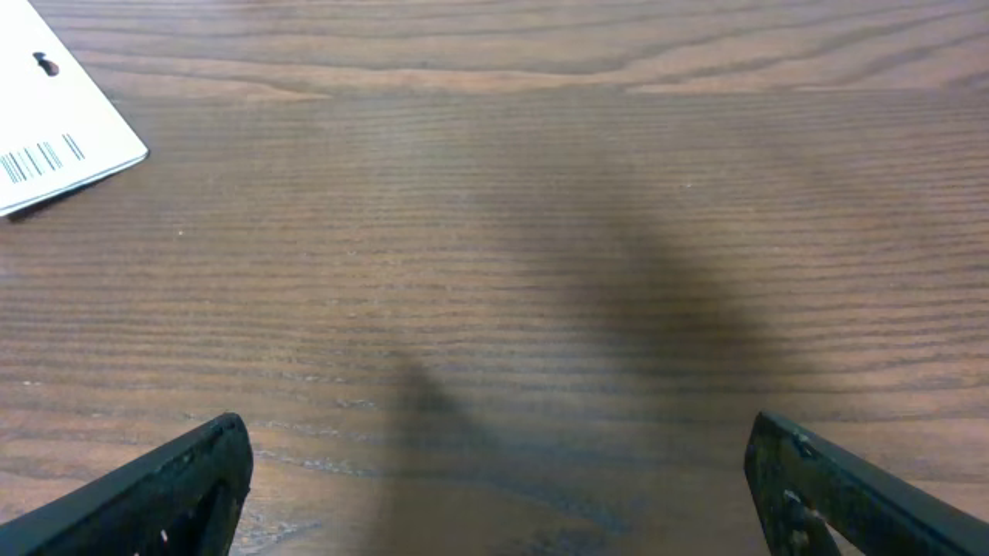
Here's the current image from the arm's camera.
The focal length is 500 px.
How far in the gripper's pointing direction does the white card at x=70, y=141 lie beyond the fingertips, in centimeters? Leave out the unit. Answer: 15.4
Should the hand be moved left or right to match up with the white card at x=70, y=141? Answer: left
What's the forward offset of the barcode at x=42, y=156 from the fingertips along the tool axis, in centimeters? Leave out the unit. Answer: 14.5
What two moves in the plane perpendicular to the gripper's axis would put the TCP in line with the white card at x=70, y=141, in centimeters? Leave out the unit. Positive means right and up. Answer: [-18.9, 3.4]
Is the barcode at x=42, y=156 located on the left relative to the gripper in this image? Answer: yes
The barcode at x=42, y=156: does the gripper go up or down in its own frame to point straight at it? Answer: up
